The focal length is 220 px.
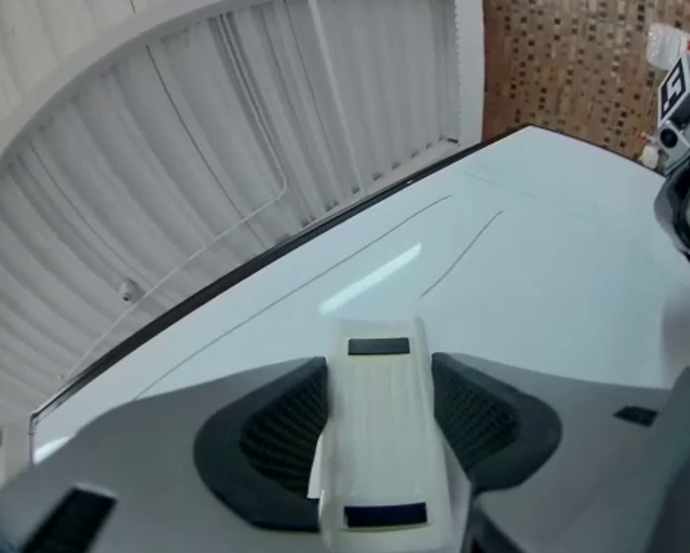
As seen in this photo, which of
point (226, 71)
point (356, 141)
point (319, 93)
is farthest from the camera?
point (356, 141)

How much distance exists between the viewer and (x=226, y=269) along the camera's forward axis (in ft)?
5.569

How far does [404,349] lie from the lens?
0.387ft

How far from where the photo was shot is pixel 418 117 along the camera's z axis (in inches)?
70.41

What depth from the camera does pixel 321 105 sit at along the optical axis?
132.1cm

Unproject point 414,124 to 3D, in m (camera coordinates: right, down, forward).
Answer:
(0.658, -1.504, 1.825)

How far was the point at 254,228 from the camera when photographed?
5.382 ft

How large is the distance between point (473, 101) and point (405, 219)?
2.334 metres

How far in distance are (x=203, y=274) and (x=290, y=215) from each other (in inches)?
31.78

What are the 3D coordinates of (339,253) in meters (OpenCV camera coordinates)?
(-0.007, -0.025, 0.246)

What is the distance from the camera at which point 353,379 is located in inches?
4.56

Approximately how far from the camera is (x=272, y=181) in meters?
1.497

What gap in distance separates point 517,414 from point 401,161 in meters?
2.380

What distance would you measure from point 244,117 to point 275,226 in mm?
830

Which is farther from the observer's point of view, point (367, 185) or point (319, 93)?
point (367, 185)

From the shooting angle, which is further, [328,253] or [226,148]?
[226,148]

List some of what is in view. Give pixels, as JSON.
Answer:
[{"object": "whiteboard", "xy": [542, 299]}, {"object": "eraser", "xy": [378, 460]}]

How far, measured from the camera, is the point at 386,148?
72.54 inches
